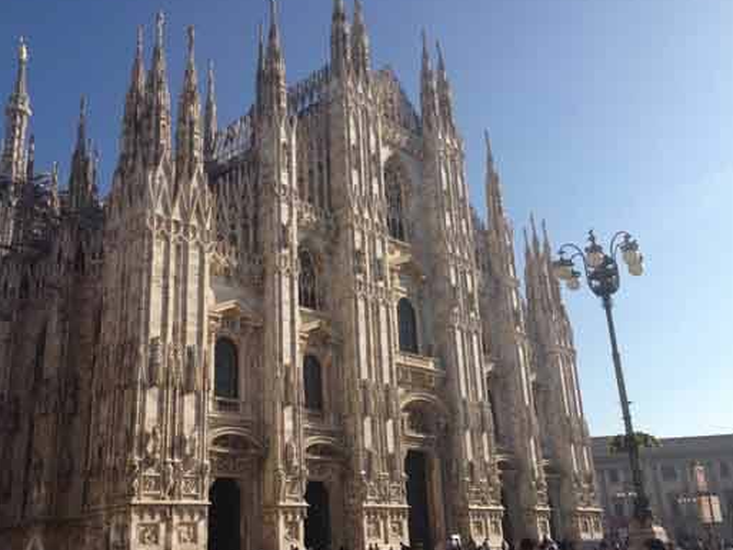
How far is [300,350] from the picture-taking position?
31.6 m

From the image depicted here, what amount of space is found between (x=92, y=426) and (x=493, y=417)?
21.7m

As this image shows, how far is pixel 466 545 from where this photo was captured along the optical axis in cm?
3261

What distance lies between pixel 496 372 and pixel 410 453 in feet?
26.4

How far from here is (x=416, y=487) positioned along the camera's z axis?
35.6 m

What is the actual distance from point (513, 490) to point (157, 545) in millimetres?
21502

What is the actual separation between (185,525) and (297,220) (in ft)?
46.5

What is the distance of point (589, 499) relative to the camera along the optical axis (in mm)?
42547

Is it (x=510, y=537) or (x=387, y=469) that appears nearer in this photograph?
(x=387, y=469)

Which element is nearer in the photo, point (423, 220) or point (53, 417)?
point (53, 417)

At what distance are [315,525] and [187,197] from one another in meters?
13.9

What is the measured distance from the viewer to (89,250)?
102 ft

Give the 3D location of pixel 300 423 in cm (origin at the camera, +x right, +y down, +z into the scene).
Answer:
(-249, 564, 2897)

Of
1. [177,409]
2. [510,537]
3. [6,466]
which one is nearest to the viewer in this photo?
[177,409]

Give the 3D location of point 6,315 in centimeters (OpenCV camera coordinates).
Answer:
(-1573, 175, 3307)

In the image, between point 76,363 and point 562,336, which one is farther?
point 562,336

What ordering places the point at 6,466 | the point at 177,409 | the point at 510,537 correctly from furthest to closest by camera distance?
the point at 510,537 → the point at 6,466 → the point at 177,409

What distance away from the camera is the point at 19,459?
2992 cm

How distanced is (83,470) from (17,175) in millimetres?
28793

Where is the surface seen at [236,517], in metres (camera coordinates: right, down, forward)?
(-4.77, 8.90, 27.92)

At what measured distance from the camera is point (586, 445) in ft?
144

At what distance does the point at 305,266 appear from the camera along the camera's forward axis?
3448 centimetres

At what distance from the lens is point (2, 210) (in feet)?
131
